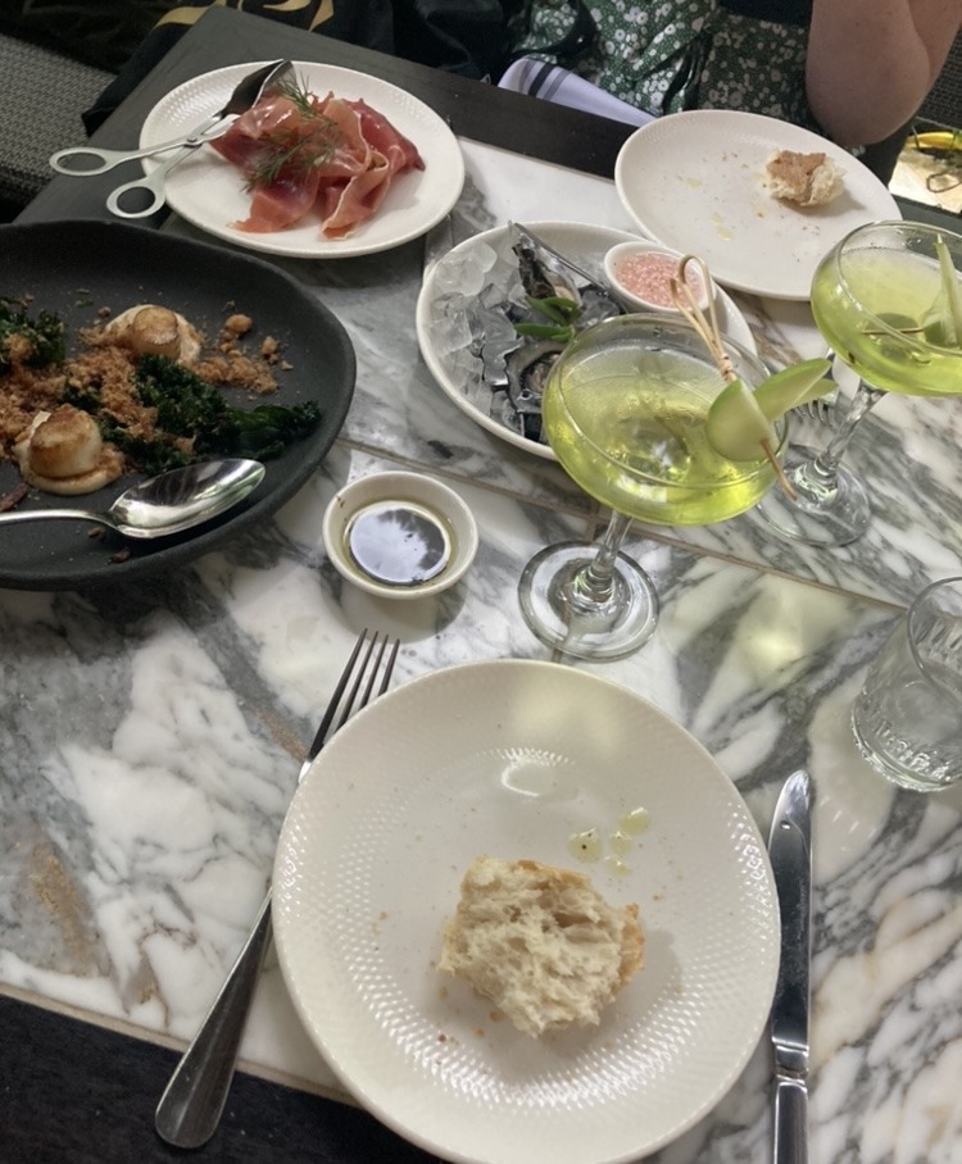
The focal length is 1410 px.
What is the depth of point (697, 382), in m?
0.687
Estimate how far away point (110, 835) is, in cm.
63.7
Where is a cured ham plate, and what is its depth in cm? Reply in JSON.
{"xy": [304, 239], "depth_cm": 87.0}
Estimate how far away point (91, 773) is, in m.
0.650
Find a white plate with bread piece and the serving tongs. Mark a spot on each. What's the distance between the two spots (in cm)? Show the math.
White plate with bread piece: at (743, 199), depth ≈ 96.8 cm
Serving tongs: at (181, 145), depth ≈ 89.1 cm
Gap across the image ≈ 36.9 cm
Depth gap = 96.8 - 89.1 = 7.7 cm
Straight-line distance = √(gap across the image² + depth gap²) = √(36.9² + 7.7²) = 37.7 cm
